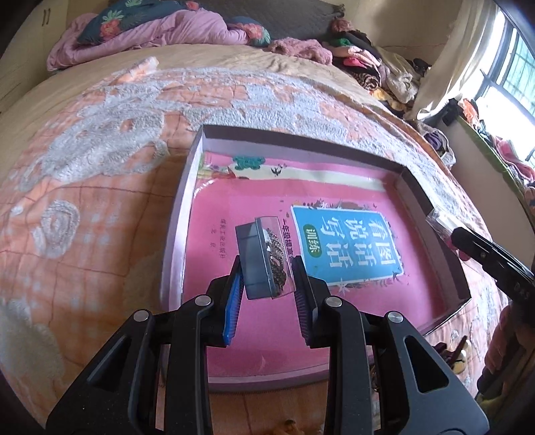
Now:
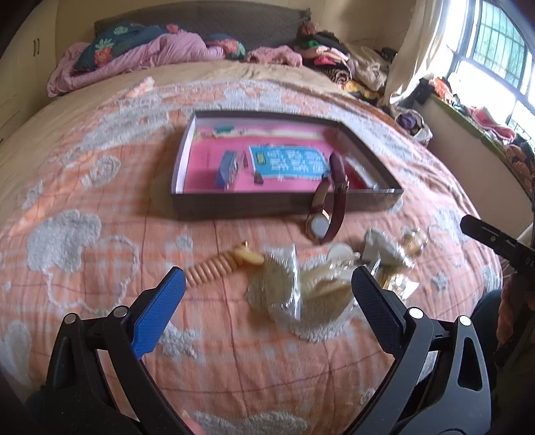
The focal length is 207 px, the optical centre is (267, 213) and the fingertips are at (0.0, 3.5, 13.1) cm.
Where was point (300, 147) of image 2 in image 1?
[361, 210]
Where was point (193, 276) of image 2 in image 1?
out of view
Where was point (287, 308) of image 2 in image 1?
out of view
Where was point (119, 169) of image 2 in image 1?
[76, 231]
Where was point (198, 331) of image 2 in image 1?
out of view
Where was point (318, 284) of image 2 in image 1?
out of view
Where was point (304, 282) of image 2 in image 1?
out of view
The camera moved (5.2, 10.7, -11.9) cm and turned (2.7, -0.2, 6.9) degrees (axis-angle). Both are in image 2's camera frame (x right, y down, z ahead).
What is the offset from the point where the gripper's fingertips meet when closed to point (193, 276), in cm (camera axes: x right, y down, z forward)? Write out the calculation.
In image 1: out of view, so can't triangulate
Estimated depth ~ 16.2 cm
Right of the camera ~ -6.2 cm
Down from the camera ~ 5.3 cm
Offset = (right, down, depth) - fingertips = (-6.2, 5.3, 16.2) - (0.0, 3.5, 13.1) = (-6.2, 1.8, 3.1) cm
If I closed now, would that point be between the fingertips? no
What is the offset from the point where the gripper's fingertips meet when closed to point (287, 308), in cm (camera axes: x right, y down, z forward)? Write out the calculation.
In image 1: out of view, so can't triangulate
Estimated depth ~ 15.1 cm
Right of the camera ~ 1.6 cm
Down from the camera ~ 7.5 cm
Offset = (right, down, depth) - fingertips = (1.6, 7.5, 15.1) - (0.0, 3.5, 13.1) = (1.6, 4.0, 2.0) cm
If I closed now, would that point be between the fingertips? no
